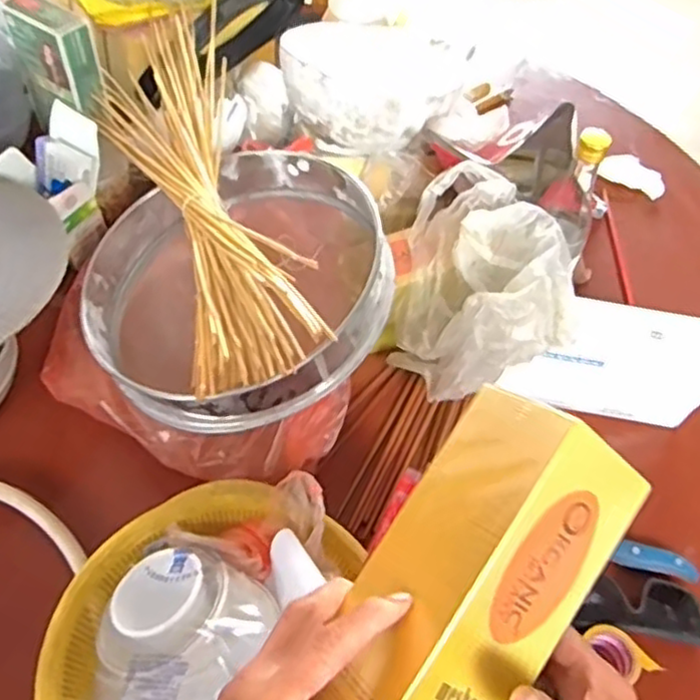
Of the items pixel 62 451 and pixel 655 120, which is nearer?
pixel 62 451

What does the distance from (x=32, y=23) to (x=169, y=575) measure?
0.692 m

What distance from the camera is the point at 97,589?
57.3 cm

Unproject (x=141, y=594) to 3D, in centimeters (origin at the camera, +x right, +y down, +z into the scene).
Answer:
(-16.2, 19.0, 55.0)

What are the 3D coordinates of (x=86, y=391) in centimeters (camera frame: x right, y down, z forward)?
(-28.1, 4.4, 75.4)

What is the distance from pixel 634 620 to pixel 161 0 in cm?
93.0

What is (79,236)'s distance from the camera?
33.36 inches

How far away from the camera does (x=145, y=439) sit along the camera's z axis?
70.2 centimetres

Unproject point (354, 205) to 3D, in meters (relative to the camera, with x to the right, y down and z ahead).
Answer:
(0.005, -0.156, 0.758)

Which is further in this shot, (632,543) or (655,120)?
(655,120)

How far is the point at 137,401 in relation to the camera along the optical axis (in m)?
0.686

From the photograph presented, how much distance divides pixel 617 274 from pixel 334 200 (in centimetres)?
40.1

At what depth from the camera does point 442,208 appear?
28.70 inches

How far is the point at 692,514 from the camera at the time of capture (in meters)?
0.737

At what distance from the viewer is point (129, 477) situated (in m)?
0.866

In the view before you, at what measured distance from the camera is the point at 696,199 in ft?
3.344

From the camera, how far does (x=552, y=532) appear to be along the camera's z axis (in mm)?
334

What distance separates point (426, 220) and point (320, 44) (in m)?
0.274

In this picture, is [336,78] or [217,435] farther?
[336,78]

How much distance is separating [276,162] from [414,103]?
0.164 metres

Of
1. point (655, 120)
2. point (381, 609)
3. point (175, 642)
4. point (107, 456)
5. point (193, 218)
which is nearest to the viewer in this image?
point (381, 609)

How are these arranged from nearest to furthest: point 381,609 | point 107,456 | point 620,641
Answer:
1. point 381,609
2. point 620,641
3. point 107,456

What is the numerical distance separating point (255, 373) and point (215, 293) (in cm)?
8.9
